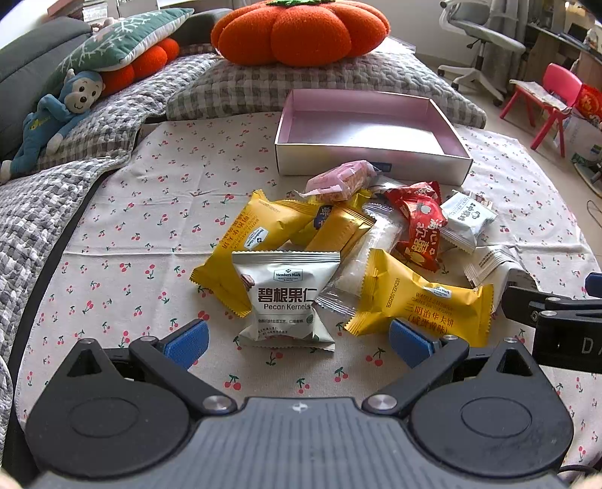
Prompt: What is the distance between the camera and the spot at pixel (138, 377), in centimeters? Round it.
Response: 8

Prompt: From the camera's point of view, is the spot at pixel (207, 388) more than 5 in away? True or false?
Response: false

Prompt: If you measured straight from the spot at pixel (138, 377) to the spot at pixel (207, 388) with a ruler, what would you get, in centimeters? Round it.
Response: 4

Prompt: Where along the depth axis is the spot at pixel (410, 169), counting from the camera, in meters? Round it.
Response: 0.32

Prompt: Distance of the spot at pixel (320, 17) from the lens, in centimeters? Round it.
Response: 35

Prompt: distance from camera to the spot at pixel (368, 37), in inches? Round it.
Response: 15

